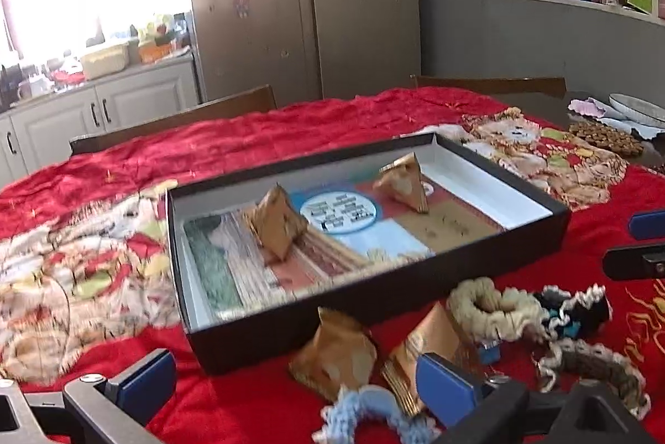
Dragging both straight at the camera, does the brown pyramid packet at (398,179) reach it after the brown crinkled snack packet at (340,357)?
yes
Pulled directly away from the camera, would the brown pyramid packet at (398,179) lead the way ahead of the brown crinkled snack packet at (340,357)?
yes
